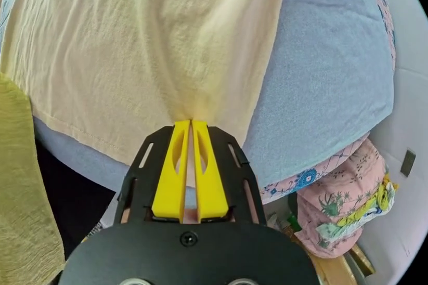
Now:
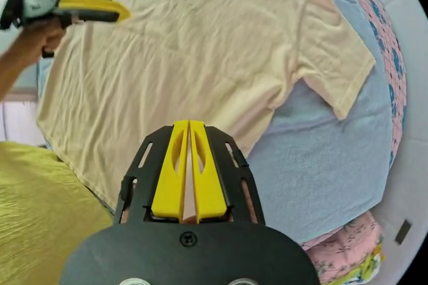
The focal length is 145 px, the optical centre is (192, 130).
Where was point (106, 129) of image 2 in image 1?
[81, 24]
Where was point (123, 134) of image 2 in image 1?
[107, 16]
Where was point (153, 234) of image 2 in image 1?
on the gripper
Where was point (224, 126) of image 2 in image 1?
out of view
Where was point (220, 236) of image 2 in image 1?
on the gripper
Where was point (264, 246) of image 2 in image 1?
on the gripper
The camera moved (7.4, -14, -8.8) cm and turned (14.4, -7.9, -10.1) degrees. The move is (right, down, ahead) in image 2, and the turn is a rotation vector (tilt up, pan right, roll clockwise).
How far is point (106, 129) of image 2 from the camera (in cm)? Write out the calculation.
Match in image 1: (81, 24)
Lens distortion: too large to triangulate
Estimated depth ≈ 29.3 cm
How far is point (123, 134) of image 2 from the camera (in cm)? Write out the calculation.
Match in image 1: (107, 16)
Lens distortion: too large to triangulate
Estimated depth ≈ 28.3 cm
